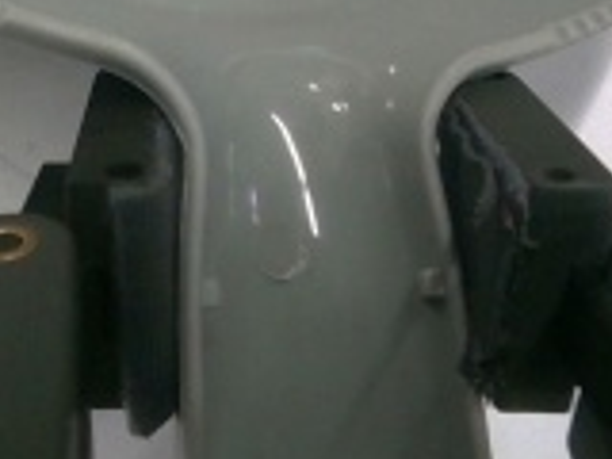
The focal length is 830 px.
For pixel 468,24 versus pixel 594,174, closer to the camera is pixel 594,174.
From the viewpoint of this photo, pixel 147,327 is 0.08 m away.
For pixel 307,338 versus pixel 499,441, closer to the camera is pixel 307,338.
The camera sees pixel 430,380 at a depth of 0.09 m.
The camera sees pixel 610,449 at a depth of 0.08 m.
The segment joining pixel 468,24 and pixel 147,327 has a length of 0.06 m.
